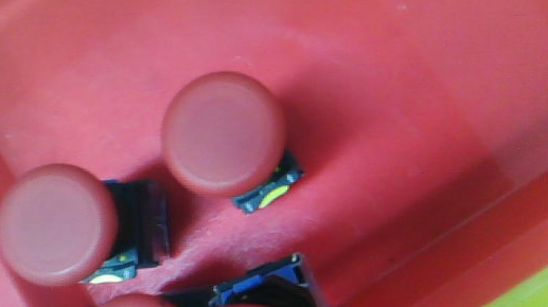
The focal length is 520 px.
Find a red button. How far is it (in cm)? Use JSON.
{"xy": [224, 128], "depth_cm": 15.6}
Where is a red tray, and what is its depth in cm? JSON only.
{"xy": [426, 86], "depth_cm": 22.1}
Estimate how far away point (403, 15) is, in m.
0.22
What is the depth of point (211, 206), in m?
0.23
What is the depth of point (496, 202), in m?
0.21
